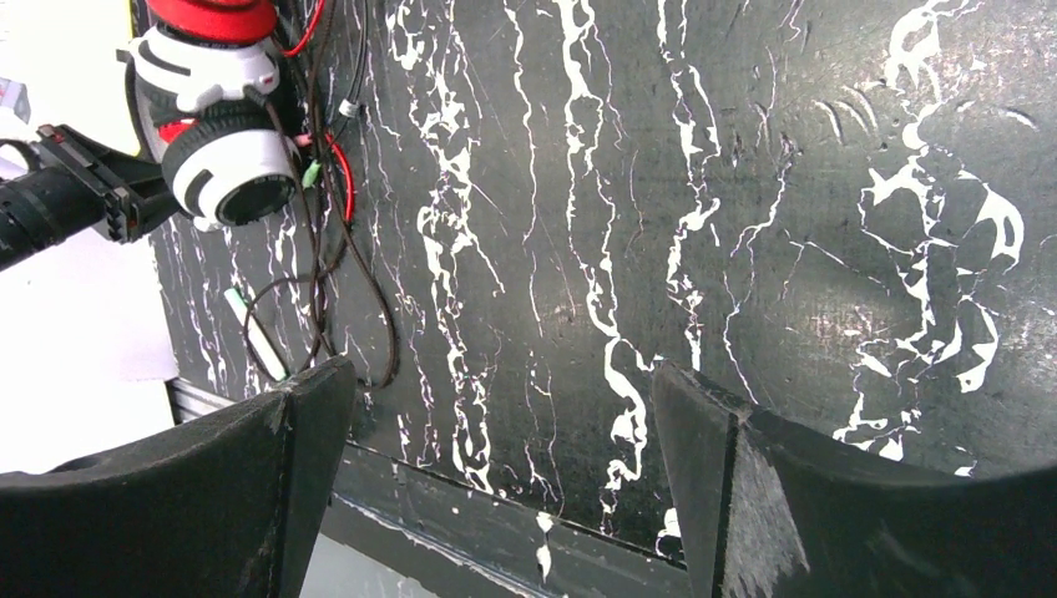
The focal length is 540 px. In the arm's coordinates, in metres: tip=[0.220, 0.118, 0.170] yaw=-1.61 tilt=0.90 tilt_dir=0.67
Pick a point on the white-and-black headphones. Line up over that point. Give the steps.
White-and-black headphones: pixel (203, 59)
Where the gripper would land: (711, 281)
Error right in the picture ~ -0.342 m
Error up in the picture ~ 0.135 m
Picture right, in the arm's axes = (cos(yaw), sin(yaw)) = (cos(-1.61), sin(-1.61)) = (-0.039, -0.999)
Picture up, in the arm's axes = (-sin(yaw), cos(yaw)) = (0.999, -0.039)
Move = error right * picture right + error up * picture up = -0.342 * (-0.039, -0.999) + 0.135 * (0.999, -0.039) = (0.148, 0.336) m
Target = tip + move = (0.220, 0.118) + (0.148, 0.336) = (0.368, 0.454) m
Distance to move = sqrt(0.148**2 + 0.336**2) = 0.367 m
Already lined up (within 0.02 m)? 0.367 >= 0.02, so no
